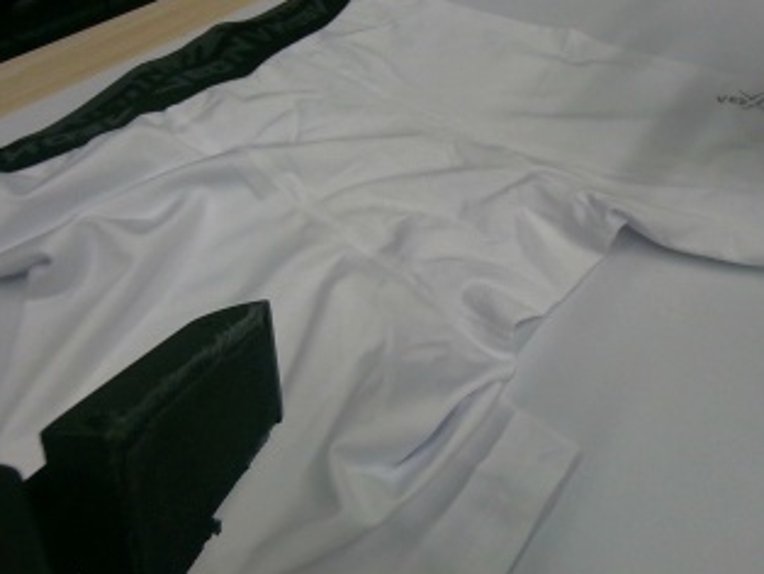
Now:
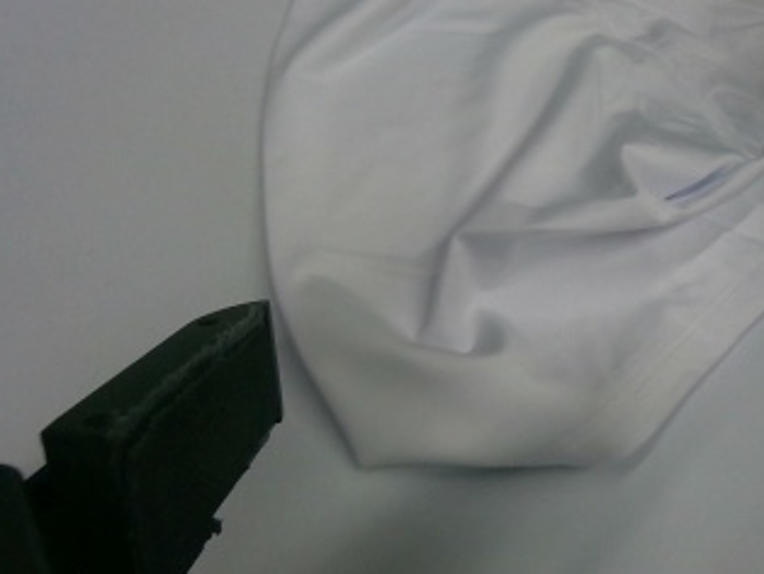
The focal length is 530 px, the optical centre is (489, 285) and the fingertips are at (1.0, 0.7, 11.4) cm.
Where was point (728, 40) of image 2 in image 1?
[477, 216]
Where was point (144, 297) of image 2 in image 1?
out of view
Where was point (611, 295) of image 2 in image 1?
out of view
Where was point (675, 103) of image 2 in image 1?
[420, 321]
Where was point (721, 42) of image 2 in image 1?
[470, 222]
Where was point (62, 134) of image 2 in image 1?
out of view
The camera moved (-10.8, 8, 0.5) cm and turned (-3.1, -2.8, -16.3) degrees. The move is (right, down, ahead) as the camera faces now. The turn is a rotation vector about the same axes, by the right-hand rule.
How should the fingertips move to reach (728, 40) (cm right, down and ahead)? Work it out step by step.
Match in image 1: (477, 216)
Lens distortion: small
Without the rotation = (477, 216) rotated by (3.1, 2.8, 16.3) degrees = (527, 190)
Parallax in x = 527 - 728 = -201 px
Pixels from centre = 527 - 489 = 38 px
Depth = (focal length * move right - pixels from centre * move ahead) / parallax = (530 * (-10.8) - 38 * 0.5) / (-201) = (-5724 - 19) / (-201) = -5743 / (-201) = 28.6 cm
Right of the camera: about 13.0 cm
Down from the camera: about -13.4 cm
From the fingertips = (right, down, depth) - fingertips = (13.0, -13.4, 28.6) - (1.0, 0.7, 11.4) = (12.0, -14.1, 17.2) cm
Is that point where the fingertips would close? no
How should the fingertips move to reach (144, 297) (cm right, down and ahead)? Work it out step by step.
Match in image 1: out of view, so can't triangulate
Estimated depth: about 15.3 cm
Right of the camera = (x - centre x) * depth / focal length = (144 - 489) * 15.3 / 530 = -10.0 cm
Down from the camera = (y - centre y) * depth / focal length = (297 - 285) * 15.3 / 530 = 0.3 cm
From the fingertips = (right, down, depth) - fingertips = (-10.0, 0.3, 15.3) - (1.0, 0.7, 11.4) = (-11.0, -0.4, 3.9) cm
Is that point where the fingertips would close? no
